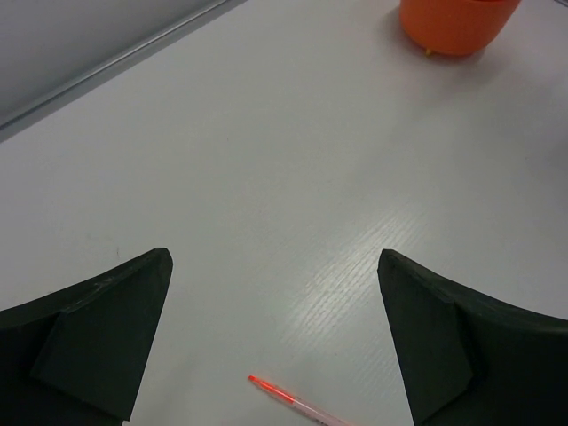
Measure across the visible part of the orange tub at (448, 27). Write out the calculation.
True size ~ 12.4 cm
Edges: (403, 27), (501, 27)
Apparent size = 501 - 403 = 98 px
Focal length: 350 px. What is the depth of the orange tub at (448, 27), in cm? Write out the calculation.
Depth = focal length * true size / apparent size = 350 * 12.4 / 98 = 44.3 cm
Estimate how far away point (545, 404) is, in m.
0.059
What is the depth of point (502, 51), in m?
0.502
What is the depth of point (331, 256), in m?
0.365
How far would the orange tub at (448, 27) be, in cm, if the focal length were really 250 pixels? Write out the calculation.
Depth = focal length * true size / apparent size = 250 * 12.4 / 98 = 31.6 cm
